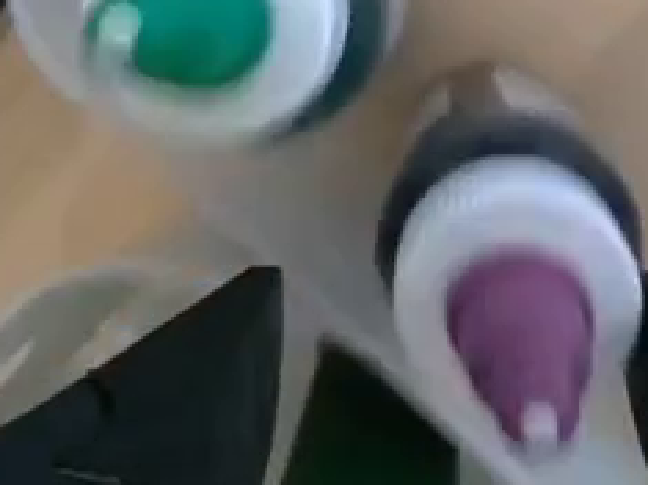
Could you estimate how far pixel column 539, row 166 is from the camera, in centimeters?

About 9.4 cm from the camera.

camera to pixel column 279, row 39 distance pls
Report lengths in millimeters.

Estimated at 91 mm.

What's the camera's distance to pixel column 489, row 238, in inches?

Estimated at 3.6 in.

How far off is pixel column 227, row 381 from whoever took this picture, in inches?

Estimated at 3.2 in.

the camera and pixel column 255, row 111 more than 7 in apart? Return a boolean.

false

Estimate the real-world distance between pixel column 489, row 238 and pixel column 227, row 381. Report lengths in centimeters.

Looks like 3.0 cm.

